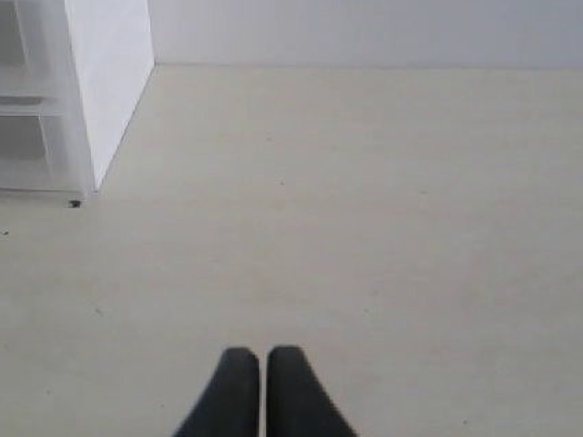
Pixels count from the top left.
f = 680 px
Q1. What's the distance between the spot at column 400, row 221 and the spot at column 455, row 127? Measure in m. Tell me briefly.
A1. 0.150 m

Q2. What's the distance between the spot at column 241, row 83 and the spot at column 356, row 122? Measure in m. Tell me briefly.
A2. 0.129 m

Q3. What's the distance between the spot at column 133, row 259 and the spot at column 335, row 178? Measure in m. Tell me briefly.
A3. 0.166 m

